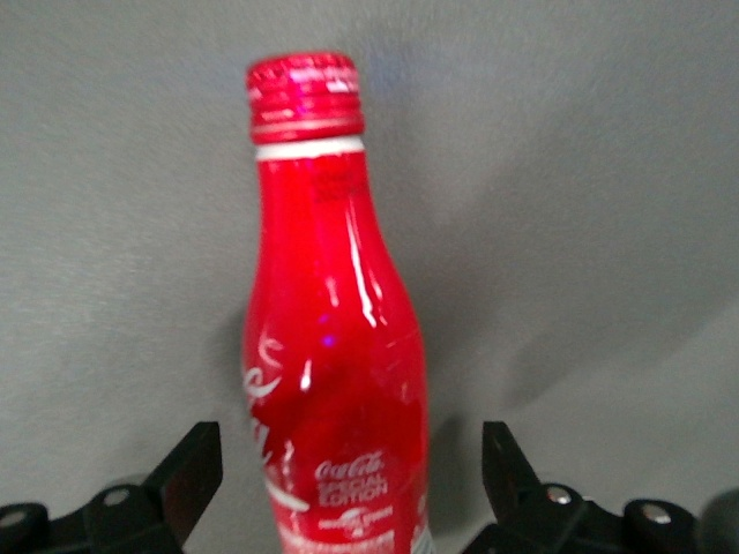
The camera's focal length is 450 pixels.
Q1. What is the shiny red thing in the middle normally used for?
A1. Holding a drink

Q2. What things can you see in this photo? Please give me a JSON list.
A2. ["red Coca-Cola bottle", "black gripper fingers", "grey surface"]

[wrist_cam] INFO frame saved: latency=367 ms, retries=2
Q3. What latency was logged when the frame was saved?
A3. The logged latency was 367 ms.

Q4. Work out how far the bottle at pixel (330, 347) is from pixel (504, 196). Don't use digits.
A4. Three inches.

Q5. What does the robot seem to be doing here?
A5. Reaching to grasp a bottle

